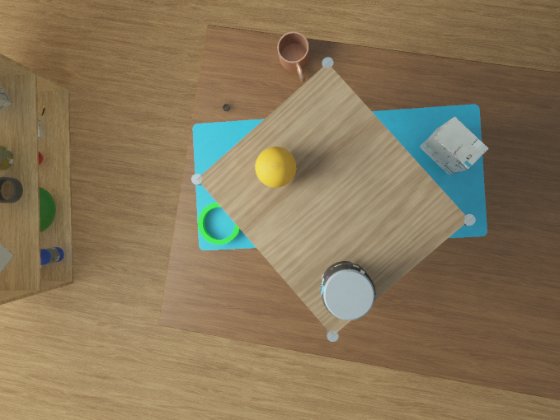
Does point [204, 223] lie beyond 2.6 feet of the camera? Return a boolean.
True

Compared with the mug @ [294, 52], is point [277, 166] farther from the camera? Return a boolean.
False

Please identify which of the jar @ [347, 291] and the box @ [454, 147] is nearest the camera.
jar

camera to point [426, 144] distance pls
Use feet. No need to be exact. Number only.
4

